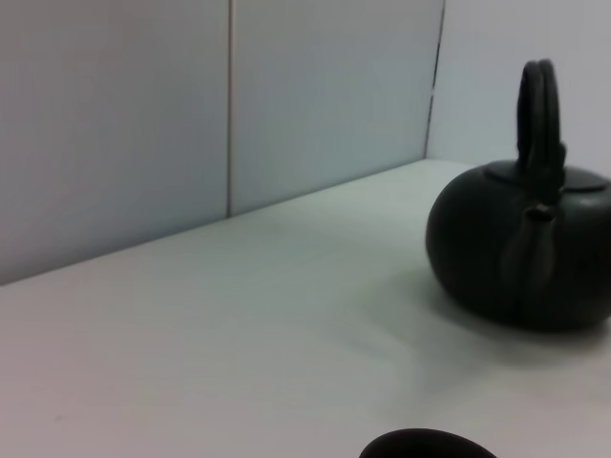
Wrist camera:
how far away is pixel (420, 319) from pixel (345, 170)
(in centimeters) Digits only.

34.4

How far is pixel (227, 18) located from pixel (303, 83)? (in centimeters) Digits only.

12.0

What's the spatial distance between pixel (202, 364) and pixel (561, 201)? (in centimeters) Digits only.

21.4

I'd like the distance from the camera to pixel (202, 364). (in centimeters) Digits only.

30.6

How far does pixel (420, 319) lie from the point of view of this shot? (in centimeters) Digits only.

36.4

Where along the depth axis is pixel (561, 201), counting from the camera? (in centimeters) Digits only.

32.3

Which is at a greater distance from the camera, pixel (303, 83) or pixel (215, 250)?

pixel (303, 83)

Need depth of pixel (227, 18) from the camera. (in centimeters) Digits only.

48.4

